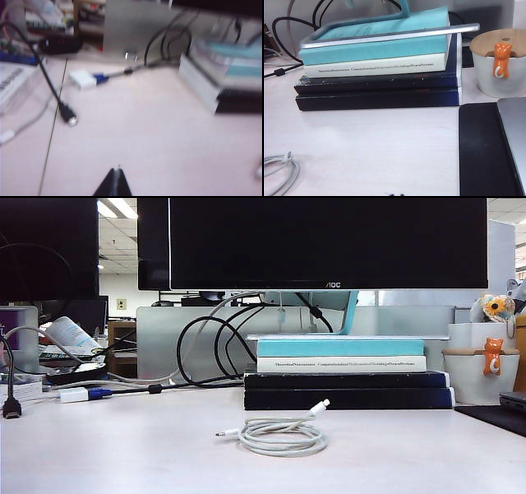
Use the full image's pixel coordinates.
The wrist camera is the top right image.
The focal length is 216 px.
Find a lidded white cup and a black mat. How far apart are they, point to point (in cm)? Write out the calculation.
Lidded white cup: pixel (506, 61), depth ~ 29.5 cm
Black mat: pixel (486, 162), depth ~ 26.0 cm
Difference in the image plane ~ 13.4 cm
Depth difference = 29.5 - 26.0 = 3.5 cm
Straight-line distance = sqrt(difference in the image plane**2 + depth difference**2) = sqrt(13.4**2 + 3.5**2) = 13.8 cm
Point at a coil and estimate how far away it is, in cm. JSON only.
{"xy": [278, 178], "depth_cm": 28.1}
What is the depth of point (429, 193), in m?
0.236
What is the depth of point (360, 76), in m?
0.382
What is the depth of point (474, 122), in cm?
31.8
